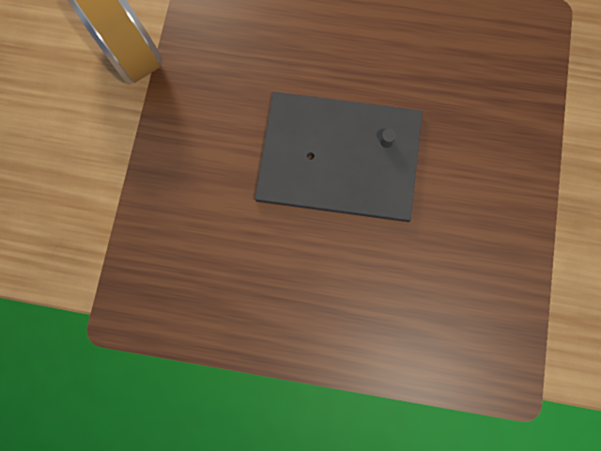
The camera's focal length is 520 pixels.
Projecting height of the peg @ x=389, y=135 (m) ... 0.015
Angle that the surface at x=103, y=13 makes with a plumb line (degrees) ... 67
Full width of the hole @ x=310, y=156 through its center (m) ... 0.006
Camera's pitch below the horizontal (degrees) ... 78
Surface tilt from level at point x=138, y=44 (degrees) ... 63
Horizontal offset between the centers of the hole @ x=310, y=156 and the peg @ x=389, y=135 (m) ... 0.064
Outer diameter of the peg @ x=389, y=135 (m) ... 0.011
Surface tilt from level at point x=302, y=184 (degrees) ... 0
